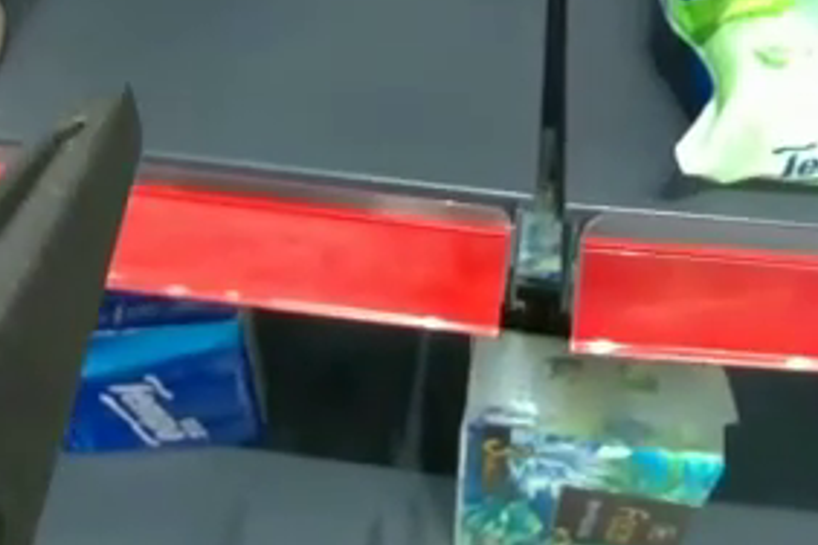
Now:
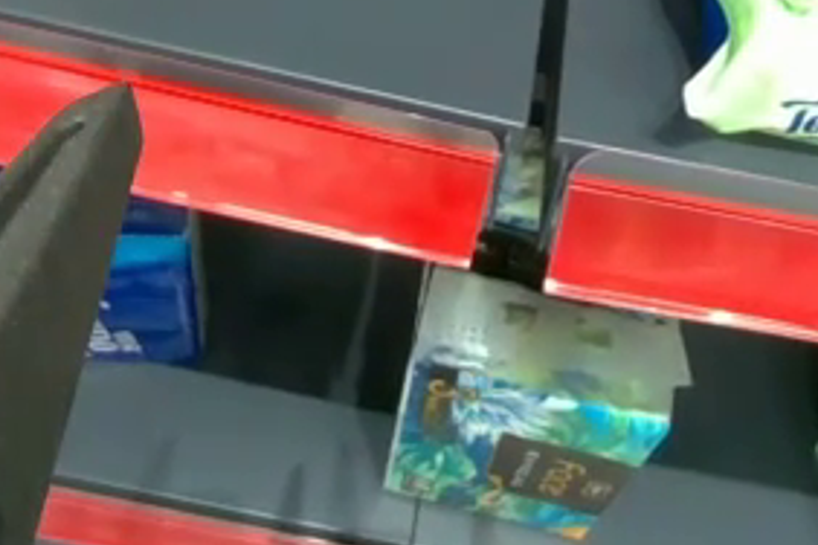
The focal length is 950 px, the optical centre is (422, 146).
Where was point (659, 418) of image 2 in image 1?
[713, 458]
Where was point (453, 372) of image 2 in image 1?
[506, 430]
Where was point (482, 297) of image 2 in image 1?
[526, 354]
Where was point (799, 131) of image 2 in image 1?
[793, 175]
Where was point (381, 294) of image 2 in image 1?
[432, 364]
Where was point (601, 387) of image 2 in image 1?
[653, 432]
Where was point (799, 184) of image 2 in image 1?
[800, 224]
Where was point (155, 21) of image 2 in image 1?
[185, 135]
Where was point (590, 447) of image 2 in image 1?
[649, 492]
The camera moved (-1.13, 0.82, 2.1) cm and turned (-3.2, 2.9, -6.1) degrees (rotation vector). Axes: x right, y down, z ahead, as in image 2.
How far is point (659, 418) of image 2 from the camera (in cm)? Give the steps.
Same point in image 1: (713, 458)
Lens distortion: small
Corrected for the turn = (713, 458) rotated by (3.2, -2.9, 6.1) degrees = (626, 422)
Disparity in x = 626 - 659 = -33 px
Pixels from centre = 626 - 422 = 204 px
Depth = (focal length * move right - pixels from centre * move ahead) / disparity = (950 * (-1.13) - 204 * 2.1) / (-33) = (-1073.5 - 428.4) / (-33) = -1501.9 / (-33) = 45.5 cm
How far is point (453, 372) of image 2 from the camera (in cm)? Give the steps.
Same point in image 1: (506, 430)
Lens distortion: small
Corrected for the turn = (506, 430) rotated by (3.2, -2.9, 6.1) degrees = (430, 377)
Disparity in x = 430 - 453 = -23 px
Pixels from centre = 430 - 422 = 8 px
Depth = (focal length * move right - pixels from centre * move ahead) / disparity = (950 * (-1.13) - 8 * 2.1) / (-23) = (-1073.5 - 16.8) / (-23) = -1090.3 / (-23) = 47.4 cm
